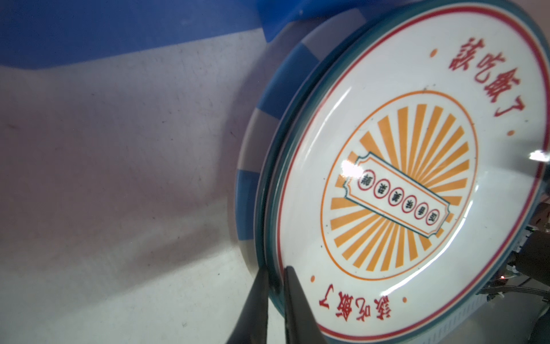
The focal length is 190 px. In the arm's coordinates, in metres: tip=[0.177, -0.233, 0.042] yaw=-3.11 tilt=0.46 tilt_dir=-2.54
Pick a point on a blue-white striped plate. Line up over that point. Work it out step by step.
Blue-white striped plate: at (248, 205)
Spot straight below the gripper: (275, 280)
Offset right in the image ≈ -0.008 m
Offset up in the image ≈ 0.033 m
Image right, in the arm's axes = (cos(yaw), sin(yaw)) = (cos(-3.11), sin(-3.11)) = (-1.000, -0.032)
Image up, in the arm's axes = (-sin(yaw), cos(yaw)) = (0.032, -1.000)
Move = offset right × image right + offset up × image up = -0.008 × (-1.000, -0.032) + 0.033 × (0.032, -1.000) = (0.009, -0.033) m
New position = tip + move = (0.177, -0.233) + (0.009, -0.033) = (0.186, -0.266) m
Length of the move = √(0.009² + (-0.033)²) = 0.034 m
Lined up before moving (within 0.02 m)? 0.034 ≥ 0.02, so no
